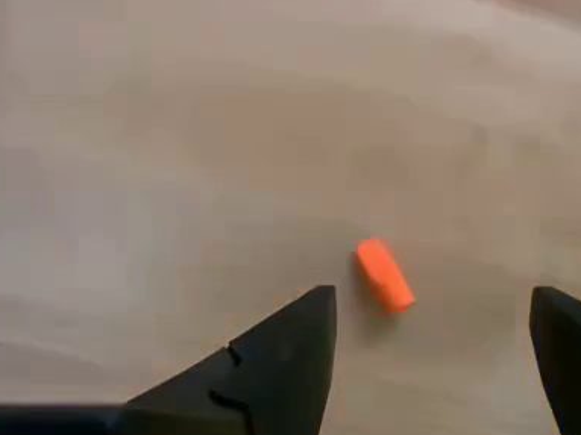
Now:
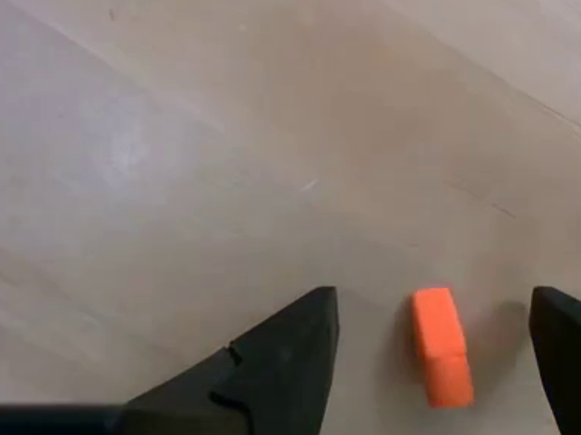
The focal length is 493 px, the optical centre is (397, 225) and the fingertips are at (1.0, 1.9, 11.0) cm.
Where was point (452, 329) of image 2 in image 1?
[389, 264]
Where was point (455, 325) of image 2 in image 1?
[390, 261]
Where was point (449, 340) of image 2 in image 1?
[388, 271]
